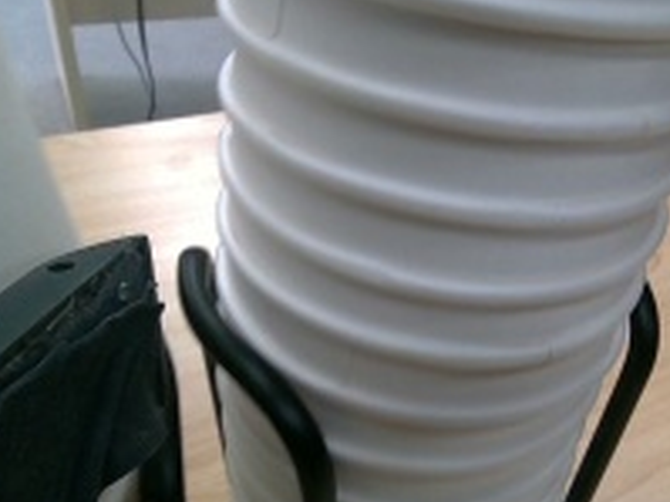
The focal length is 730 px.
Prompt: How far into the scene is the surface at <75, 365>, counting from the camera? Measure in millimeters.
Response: 75

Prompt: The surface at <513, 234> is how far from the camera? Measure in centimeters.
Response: 10.6

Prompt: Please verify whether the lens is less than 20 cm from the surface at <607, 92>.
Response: yes

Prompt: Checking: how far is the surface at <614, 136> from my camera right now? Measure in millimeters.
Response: 97

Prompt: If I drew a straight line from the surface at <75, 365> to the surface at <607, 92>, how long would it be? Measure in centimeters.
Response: 7.2

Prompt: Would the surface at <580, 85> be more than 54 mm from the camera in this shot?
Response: yes

